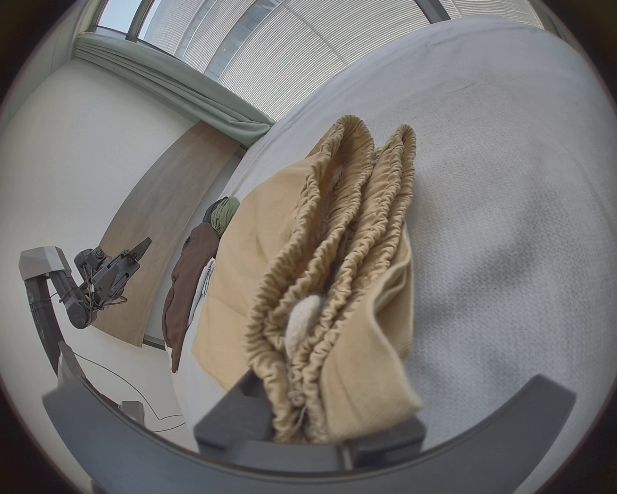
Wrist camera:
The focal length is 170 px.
pixel (254,136) z distance from camera: 1.03 m
measured depth of pixel (176,301): 0.36 m
depth reading for pixel (190,183): 0.87 m
real distance pixel (174,161) to pixel (437,246): 1.29 m
pixel (190,183) depth from viewpoint: 0.87 m
depth at pixel (174,161): 0.80 m
pixel (437,246) z distance from camera: 0.07 m
